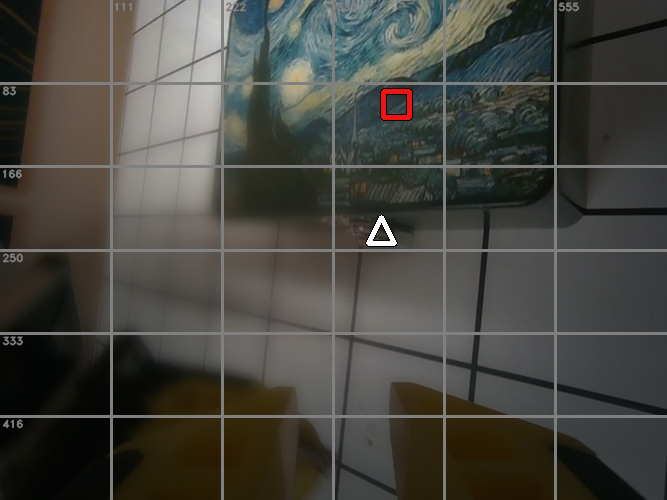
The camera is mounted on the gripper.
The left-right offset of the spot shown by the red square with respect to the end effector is 3.1 centimeters right.
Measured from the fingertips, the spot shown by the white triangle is 18.2 centimeters away.
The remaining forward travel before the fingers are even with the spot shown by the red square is 16.1 centimeters.
